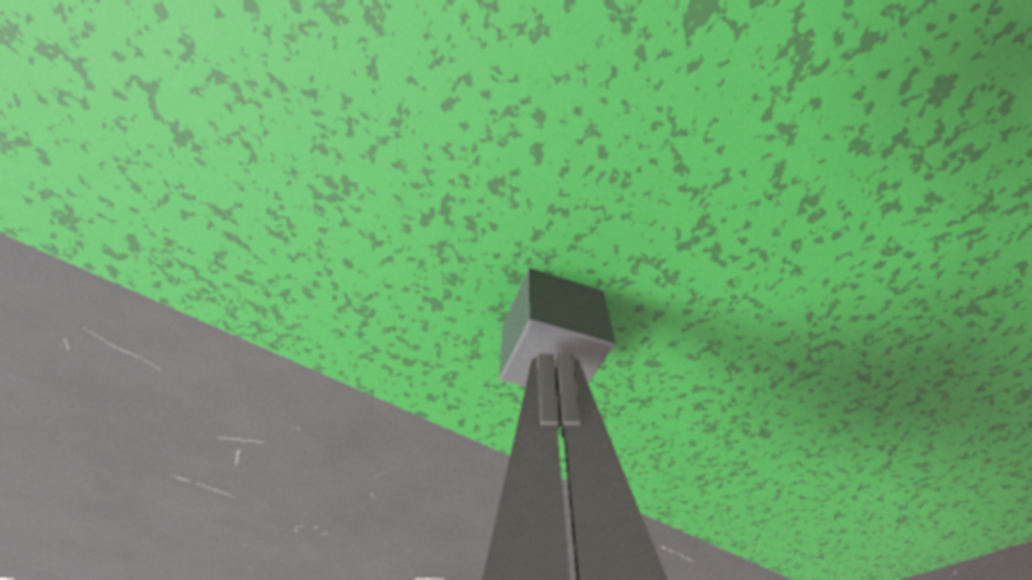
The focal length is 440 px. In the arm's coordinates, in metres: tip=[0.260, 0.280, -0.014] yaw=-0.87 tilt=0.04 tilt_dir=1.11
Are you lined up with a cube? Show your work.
Cube: pixel (555, 326)
Going straight down, the gripper lands at: (553, 342)
Offset right in the picture ~ 0.002 m
Offset up in the picture ~ 0.007 m
Picture right, in the arm's axes = (cos(yaw), sin(yaw)) = (cos(-0.87), sin(-0.87)) = (0.645, -0.764)
Picture up, in the arm's axes = (-sin(yaw), cos(yaw)) = (0.764, 0.645)
Move = offset right * picture right + offset up * picture up = 0.002 * (0.645, -0.764) + 0.007 * (0.764, 0.645) = (0.007, 0.003) m
New position = tip + move = (0.260, 0.280) + (0.007, 0.003) = (0.267, 0.283) m
Distance to move = sqrt(0.007**2 + 0.003**2) = 0.008 m
Lined up (within 0.02 m)? 0.008 < 0.02, so yes
